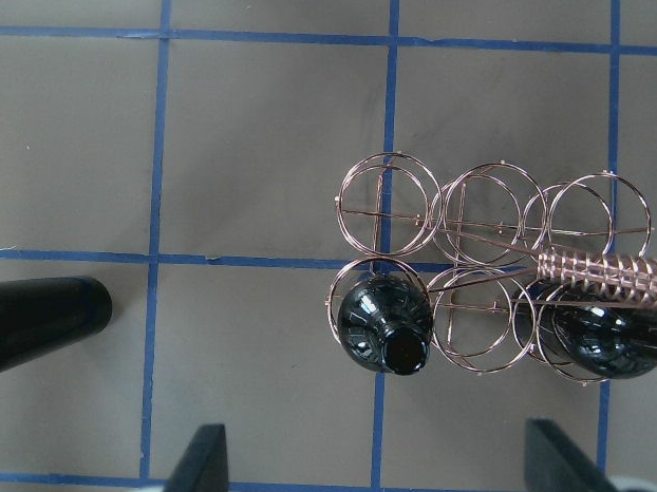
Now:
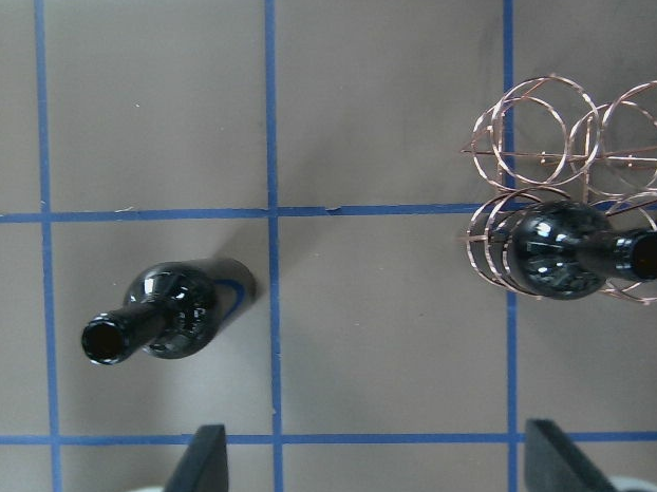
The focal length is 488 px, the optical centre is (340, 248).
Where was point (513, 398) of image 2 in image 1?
[379, 453]
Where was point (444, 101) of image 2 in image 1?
[325, 161]
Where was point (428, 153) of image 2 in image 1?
[308, 210]
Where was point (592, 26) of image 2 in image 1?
[470, 98]
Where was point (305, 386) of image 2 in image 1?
[176, 432]
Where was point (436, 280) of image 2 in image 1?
[310, 333]
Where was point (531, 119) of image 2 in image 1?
[407, 184]
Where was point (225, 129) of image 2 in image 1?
[111, 174]
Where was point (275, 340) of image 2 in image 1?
[148, 384]
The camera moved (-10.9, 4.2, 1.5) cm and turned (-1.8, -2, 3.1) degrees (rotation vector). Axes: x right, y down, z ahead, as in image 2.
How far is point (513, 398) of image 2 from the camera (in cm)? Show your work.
Same point in image 1: (379, 453)
Lens distortion: small
With the camera's turn undone = (379, 453) rotated by (1.8, 2, -3.1) degrees = (406, 433)
Disparity in x = 406 - 513 = -107 px
Pixels from centre = 406 - 340 = 66 px
Depth = (focal length * move right - pixels from centre * move ahead) / disparity = (488 * (-10.9) - 66 * 1.5) / (-107) = (-5319.2 - 99) / (-107) = -5418.2 / (-107) = 50.6 cm
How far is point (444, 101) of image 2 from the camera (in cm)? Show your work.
Same point in image 1: (325, 161)
Lens distortion: small
With the camera's turn undone = (325, 161) rotated by (1.8, 2, -3.1) degrees = (337, 146)
Disparity in x = 337 - 444 = -107 px
Pixels from centre = 337 - 340 = -3 px
Depth = (focal length * move right - pixels from centre * move ahead) / disparity = (488 * (-10.9) - (-3) * 1.5) / (-107) = (-5319.2 - (-4.5)) / (-107) = -5314.7 / (-107) = 49.7 cm
